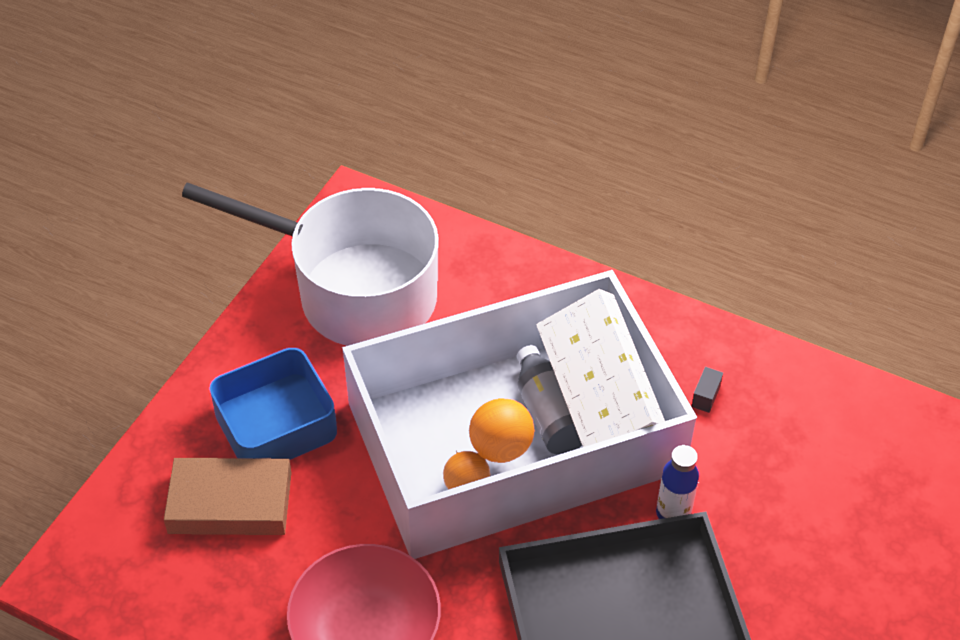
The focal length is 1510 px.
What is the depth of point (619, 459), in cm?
189.4
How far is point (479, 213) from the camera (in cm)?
316.0
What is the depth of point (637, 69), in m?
3.448
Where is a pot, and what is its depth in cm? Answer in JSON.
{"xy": [354, 260], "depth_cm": 220.3}
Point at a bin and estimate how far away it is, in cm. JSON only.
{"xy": [274, 407], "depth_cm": 203.6}
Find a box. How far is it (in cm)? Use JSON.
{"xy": [599, 369], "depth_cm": 191.5}
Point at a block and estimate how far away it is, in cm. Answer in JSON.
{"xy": [707, 389], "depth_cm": 202.5}
